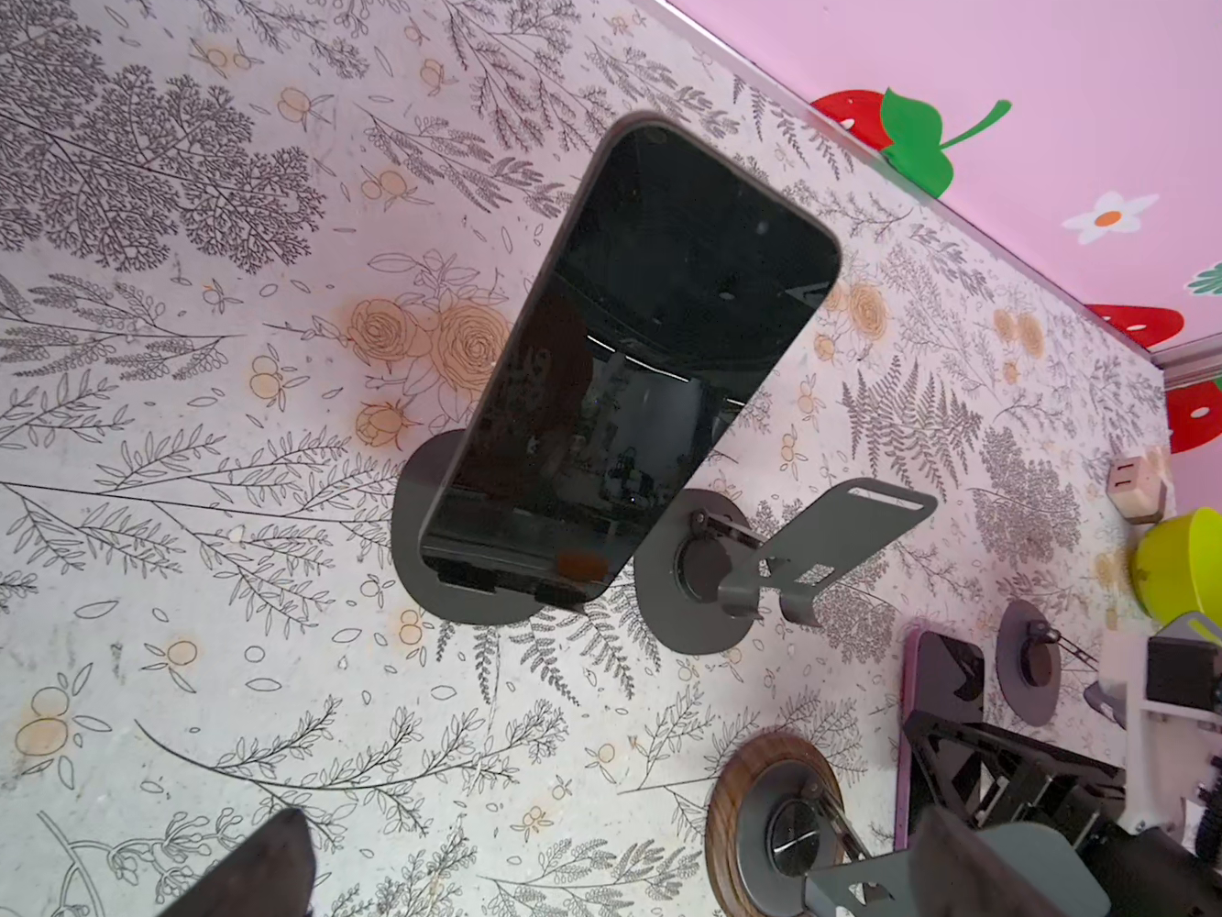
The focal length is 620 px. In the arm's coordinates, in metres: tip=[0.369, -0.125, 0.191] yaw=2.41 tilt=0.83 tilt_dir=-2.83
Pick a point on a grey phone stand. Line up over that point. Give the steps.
Grey phone stand: at (705, 564)
Where the gripper would land: (393, 721)
Gap right in the image ~ 0.152 m
Gap up in the image ~ 0.065 m
Image right, in the arm's axes = (cos(yaw), sin(yaw)) = (cos(2.41), sin(2.41)) = (-0.744, 0.668)
Image up, in the arm's axes = (-sin(yaw), cos(yaw)) = (-0.668, -0.744)
Move = gap right * image right + gap up * image up = 0.152 * (-0.744, 0.668) + 0.065 * (-0.668, -0.744) = (-0.157, 0.053) m
Target = tip + move = (0.369, -0.125) + (-0.157, 0.053) = (0.212, -0.072) m
Length of the move = sqrt((-0.157)**2 + 0.053**2) = 0.166 m
Lined up to begin with (within 0.02 m)? 0.166 >= 0.02, so no
